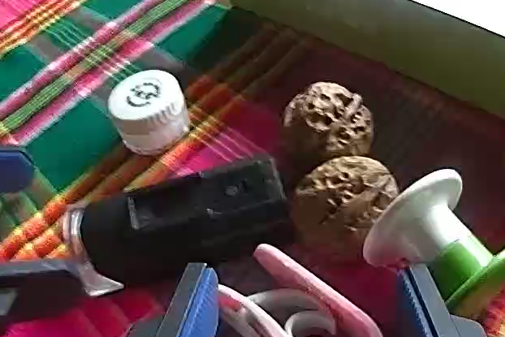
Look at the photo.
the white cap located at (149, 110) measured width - 3 centimetres
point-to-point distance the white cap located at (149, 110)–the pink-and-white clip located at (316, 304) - 9 centimetres
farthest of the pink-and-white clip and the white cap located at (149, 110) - The white cap
